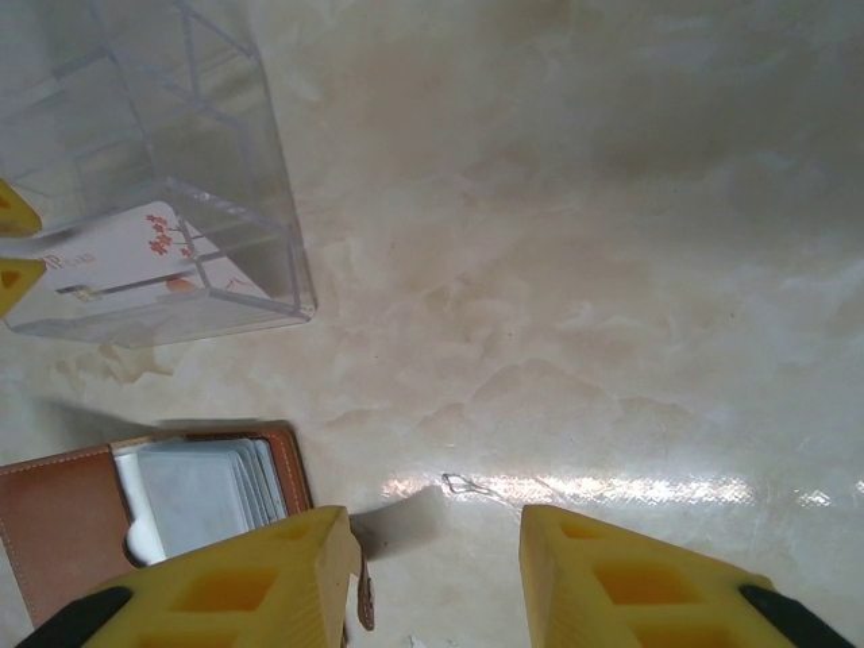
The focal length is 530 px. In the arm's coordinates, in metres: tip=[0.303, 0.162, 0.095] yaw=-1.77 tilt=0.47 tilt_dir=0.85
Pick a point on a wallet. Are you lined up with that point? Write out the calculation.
Wallet: pixel (81, 506)
Where the gripper would land: (541, 385)
Error right in the picture: about -0.212 m
Error up in the picture: about -0.083 m
Picture right, in the arm's axes = (cos(yaw), sin(yaw)) = (cos(-1.77), sin(-1.77)) = (-0.198, -0.980)
Picture up, in the arm's axes = (-sin(yaw), cos(yaw)) = (0.980, -0.198)
Move = error right * picture right + error up * picture up = -0.212 * (-0.198, -0.980) + (-0.083) * (0.980, -0.198) = (-0.039, 0.224) m
New position = tip + move = (0.303, 0.162) + (-0.039, 0.224) = (0.264, 0.386) m
Distance to move = sqrt((-0.039)^2 + 0.224^2) = 0.227 m
Lined up (within 0.02 m)? 0.227 >= 0.02, so no
